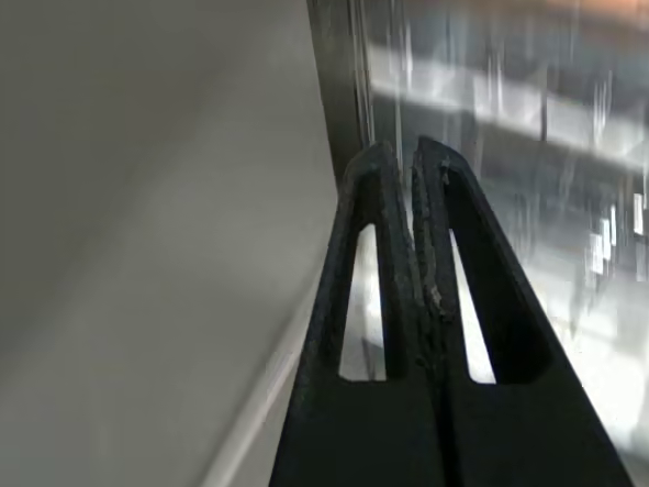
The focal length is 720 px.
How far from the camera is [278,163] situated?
0.380 metres

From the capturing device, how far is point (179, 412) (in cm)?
37.9

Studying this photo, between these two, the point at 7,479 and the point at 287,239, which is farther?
the point at 287,239

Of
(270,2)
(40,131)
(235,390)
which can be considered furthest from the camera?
(235,390)

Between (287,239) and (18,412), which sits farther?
(287,239)

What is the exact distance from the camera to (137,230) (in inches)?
11.35

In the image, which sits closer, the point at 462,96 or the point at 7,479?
the point at 7,479

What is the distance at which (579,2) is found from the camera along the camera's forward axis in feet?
1.406

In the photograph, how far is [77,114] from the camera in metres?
0.234

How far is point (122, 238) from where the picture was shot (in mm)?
281

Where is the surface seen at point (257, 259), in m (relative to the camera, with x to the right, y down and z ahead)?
(-0.037, 0.009, 0.399)

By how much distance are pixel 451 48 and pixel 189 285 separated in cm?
26.6

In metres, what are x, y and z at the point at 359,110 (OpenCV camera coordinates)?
(0.027, -0.102, 0.543)

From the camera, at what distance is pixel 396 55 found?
0.502 metres

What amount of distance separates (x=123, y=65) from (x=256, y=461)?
316mm

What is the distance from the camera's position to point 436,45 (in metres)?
0.494

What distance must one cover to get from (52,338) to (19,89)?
98 millimetres

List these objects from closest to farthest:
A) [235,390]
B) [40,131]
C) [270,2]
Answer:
[40,131] → [270,2] → [235,390]

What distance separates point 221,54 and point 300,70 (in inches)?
3.12

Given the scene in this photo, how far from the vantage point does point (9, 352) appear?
0.813 ft

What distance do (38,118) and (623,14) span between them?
0.351 m

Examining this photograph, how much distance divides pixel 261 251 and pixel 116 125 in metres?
0.160

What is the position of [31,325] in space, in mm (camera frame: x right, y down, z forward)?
(-102, 28, 252)
